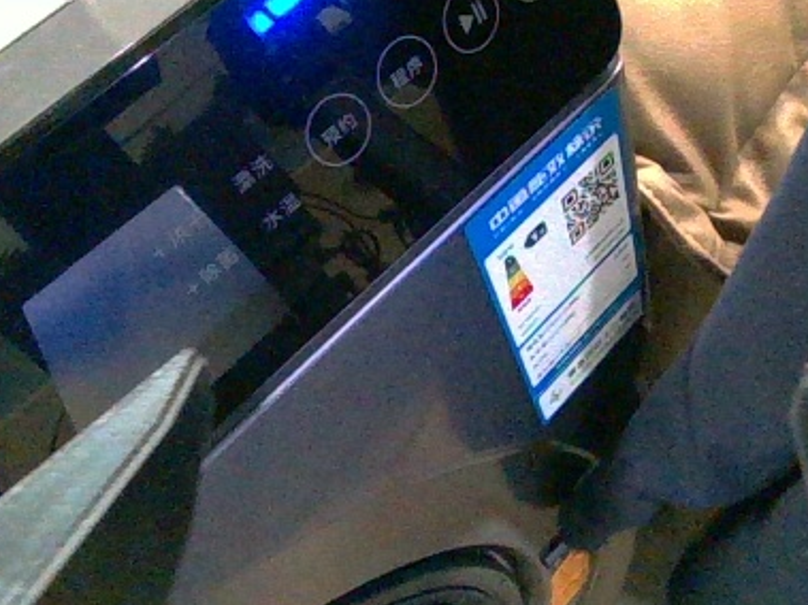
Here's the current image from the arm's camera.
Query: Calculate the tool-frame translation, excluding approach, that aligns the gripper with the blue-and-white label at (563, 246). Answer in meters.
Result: 0.041 right, 0.083 down
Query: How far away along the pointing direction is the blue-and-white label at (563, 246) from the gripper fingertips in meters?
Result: 0.169
